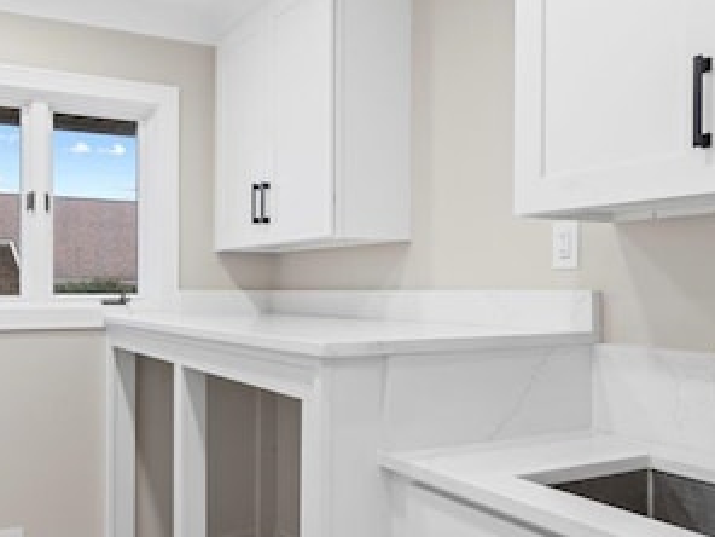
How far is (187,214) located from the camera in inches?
124

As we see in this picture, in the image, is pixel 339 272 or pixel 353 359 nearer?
pixel 353 359

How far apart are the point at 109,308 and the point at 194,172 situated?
0.69m

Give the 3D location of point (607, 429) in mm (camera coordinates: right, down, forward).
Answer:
(583, 388, 1909)

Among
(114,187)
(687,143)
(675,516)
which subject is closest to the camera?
(687,143)

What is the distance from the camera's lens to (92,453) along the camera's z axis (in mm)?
2896

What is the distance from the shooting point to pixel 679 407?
1773mm

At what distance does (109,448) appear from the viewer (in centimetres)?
284

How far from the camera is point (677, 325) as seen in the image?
71.3 inches

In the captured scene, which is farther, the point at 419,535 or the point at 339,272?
the point at 339,272

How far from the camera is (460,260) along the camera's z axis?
2.37 meters

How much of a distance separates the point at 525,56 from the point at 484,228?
65 centimetres

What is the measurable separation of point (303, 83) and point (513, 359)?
48.9 inches

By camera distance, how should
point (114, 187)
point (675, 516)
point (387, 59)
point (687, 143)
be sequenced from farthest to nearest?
point (114, 187), point (387, 59), point (675, 516), point (687, 143)

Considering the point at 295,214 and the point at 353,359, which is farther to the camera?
the point at 295,214

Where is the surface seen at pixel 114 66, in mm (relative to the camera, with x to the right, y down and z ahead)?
(-995, -821, 2999)

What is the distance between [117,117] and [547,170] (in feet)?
6.75

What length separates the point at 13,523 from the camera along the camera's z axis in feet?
8.83

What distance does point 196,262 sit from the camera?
317 cm

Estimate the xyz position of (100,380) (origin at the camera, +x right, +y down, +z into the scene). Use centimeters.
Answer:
(-104, 45, 292)

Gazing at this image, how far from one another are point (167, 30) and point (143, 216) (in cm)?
78

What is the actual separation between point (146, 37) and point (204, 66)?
28cm

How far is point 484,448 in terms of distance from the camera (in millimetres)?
1720
